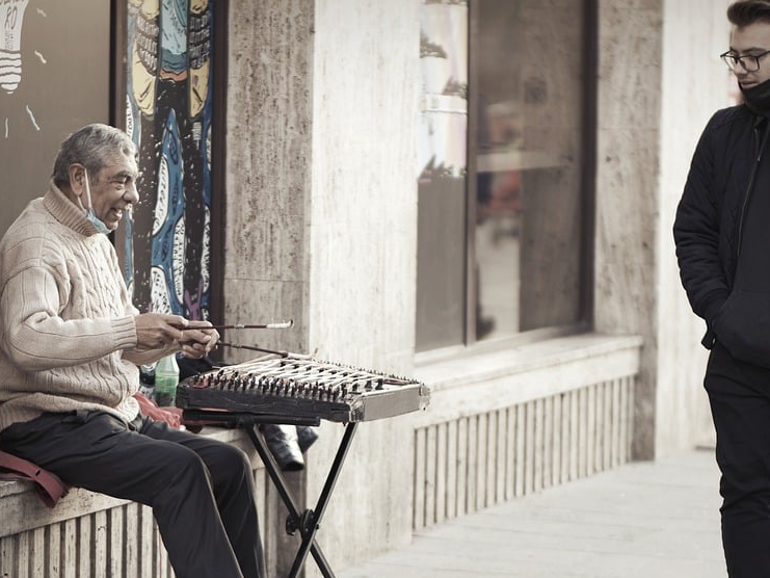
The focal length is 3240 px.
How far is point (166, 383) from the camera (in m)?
11.227
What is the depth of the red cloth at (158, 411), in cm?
1056.6
